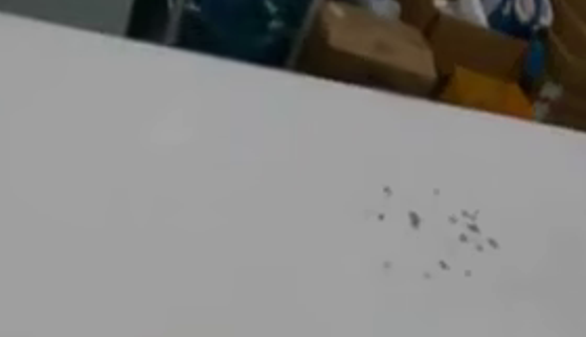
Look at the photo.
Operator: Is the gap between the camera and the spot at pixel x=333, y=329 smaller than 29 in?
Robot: yes
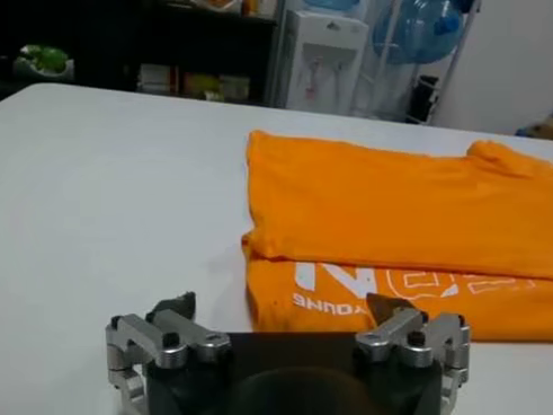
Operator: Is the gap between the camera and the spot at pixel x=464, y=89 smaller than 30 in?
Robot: no
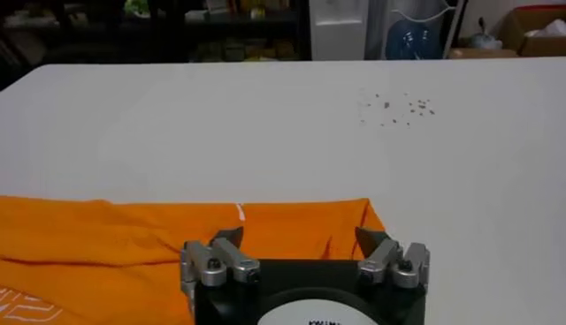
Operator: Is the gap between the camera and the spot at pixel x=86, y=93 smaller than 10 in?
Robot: no
